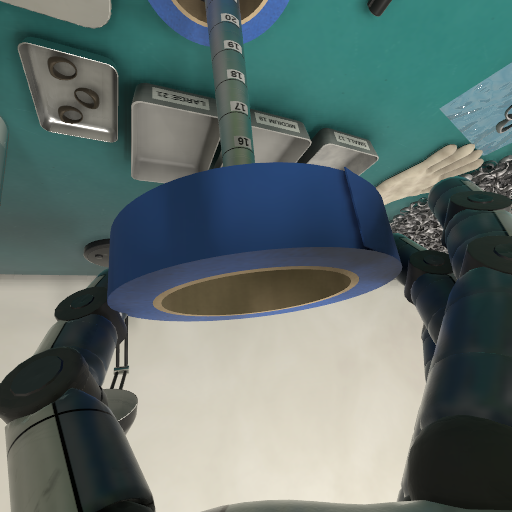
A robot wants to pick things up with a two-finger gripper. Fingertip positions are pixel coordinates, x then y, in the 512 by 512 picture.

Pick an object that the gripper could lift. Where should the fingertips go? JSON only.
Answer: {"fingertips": [[61, 86], [111, 102]]}

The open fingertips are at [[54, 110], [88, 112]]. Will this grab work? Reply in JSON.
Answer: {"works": true}

